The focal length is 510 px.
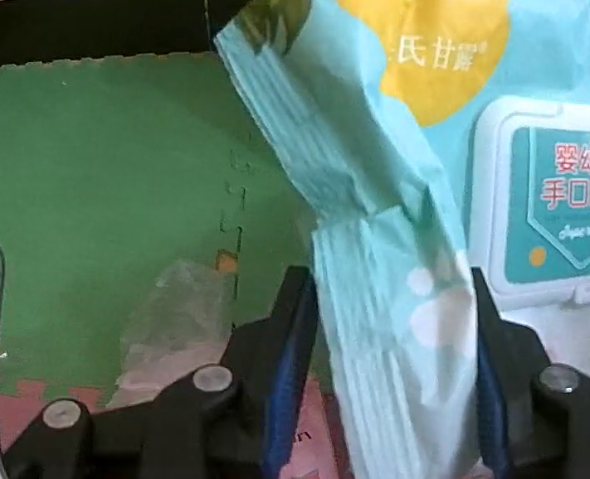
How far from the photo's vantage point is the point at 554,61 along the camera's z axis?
0.380 ft

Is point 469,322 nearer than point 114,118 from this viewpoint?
Yes

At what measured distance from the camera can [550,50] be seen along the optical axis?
0.114 metres

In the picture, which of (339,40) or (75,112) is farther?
(75,112)

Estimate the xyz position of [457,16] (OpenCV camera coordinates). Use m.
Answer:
(0.037, -0.051, 0.105)

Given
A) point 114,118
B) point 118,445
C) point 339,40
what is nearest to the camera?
point 118,445

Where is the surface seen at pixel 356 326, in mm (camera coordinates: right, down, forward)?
(11, 17, 96)

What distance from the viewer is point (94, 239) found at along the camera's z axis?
0.521m

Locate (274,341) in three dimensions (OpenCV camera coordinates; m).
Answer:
(-0.004, 0.019, 0.095)

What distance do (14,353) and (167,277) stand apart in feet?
0.612

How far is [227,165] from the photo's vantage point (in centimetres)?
58.8

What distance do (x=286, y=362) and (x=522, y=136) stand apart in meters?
0.080

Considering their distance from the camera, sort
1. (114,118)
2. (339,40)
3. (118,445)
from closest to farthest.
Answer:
(118,445)
(339,40)
(114,118)

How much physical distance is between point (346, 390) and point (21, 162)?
64.3 cm

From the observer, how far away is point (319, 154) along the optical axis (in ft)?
0.329

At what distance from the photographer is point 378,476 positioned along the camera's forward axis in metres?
0.091

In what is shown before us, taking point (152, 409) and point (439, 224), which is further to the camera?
point (439, 224)

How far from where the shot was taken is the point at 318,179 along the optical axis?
10.1cm

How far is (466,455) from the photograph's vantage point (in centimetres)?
9.4

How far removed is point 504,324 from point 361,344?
0.094 feet

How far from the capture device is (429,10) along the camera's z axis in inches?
4.06

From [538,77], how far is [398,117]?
50mm

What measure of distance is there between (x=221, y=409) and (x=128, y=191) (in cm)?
52.6
